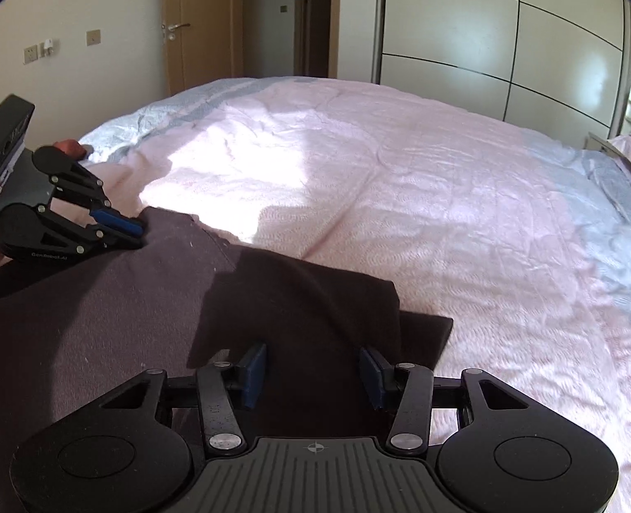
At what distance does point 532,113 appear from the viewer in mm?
1425

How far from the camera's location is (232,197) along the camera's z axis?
34.6 cm

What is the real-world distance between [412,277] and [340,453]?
211 millimetres

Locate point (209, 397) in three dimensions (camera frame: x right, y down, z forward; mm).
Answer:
(-29, 37, 73)

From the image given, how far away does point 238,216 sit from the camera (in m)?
0.31

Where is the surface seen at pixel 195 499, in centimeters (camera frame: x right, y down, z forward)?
(-2.0, 3.9, 3.5)

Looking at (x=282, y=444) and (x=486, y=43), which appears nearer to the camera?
(x=282, y=444)

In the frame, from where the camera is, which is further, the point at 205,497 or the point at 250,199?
the point at 250,199

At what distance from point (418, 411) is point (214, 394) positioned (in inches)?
2.13

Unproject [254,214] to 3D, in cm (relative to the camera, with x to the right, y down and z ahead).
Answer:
(-6.4, -4.4, 31.6)

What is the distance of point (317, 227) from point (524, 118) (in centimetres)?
196.8

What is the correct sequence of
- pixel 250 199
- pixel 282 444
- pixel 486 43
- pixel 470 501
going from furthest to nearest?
pixel 486 43 → pixel 250 199 → pixel 282 444 → pixel 470 501

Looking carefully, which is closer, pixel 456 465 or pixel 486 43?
pixel 456 465

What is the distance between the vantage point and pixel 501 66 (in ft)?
4.52

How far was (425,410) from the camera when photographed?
2.63 inches

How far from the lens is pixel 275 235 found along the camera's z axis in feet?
0.93

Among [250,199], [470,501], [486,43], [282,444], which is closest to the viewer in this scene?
[470,501]

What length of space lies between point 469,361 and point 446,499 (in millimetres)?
169

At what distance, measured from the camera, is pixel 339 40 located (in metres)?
1.82

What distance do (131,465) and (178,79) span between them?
7.243 ft

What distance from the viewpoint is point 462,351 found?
0.19 m

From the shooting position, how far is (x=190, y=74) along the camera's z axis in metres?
1.72

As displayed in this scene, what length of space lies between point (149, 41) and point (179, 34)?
201mm
